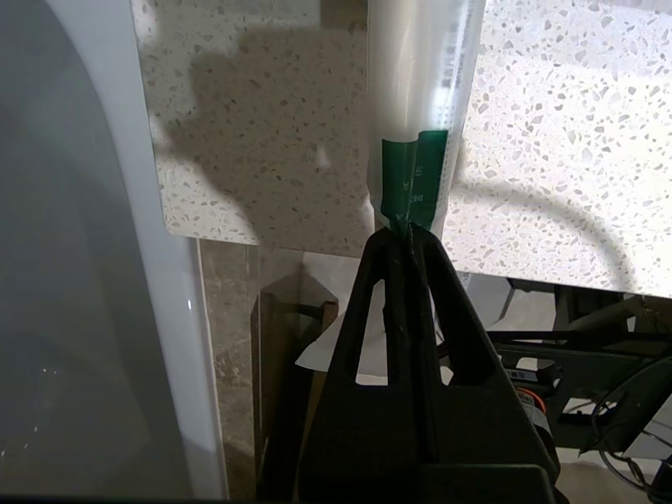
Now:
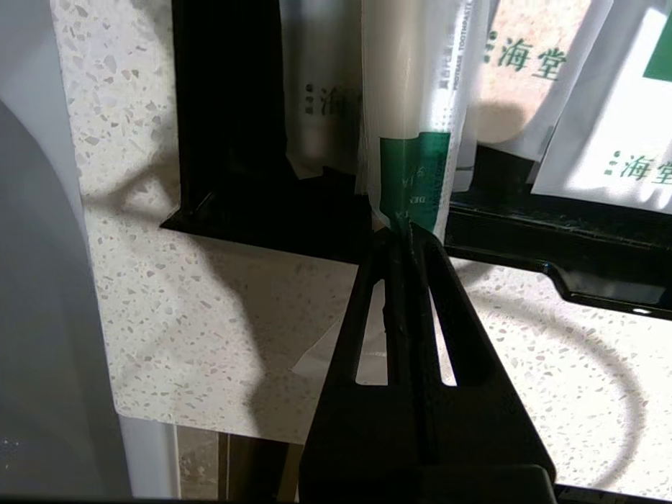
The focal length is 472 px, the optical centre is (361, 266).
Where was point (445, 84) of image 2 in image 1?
moved
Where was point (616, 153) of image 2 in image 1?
out of view
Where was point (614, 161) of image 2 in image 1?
out of view
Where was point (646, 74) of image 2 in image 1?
out of view
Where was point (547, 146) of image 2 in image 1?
out of view
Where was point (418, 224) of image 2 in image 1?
on the gripper
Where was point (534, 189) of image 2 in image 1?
out of view
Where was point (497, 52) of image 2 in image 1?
out of view
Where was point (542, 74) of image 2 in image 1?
out of view
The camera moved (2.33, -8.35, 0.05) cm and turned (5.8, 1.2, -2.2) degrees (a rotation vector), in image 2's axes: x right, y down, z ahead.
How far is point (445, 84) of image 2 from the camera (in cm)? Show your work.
Match in image 1: it moved, so can't triangulate
Depth by eye ≈ 12.1 cm
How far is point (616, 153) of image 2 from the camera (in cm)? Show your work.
Match in image 1: out of view, so can't triangulate
Depth by eye ≈ 15.3 cm
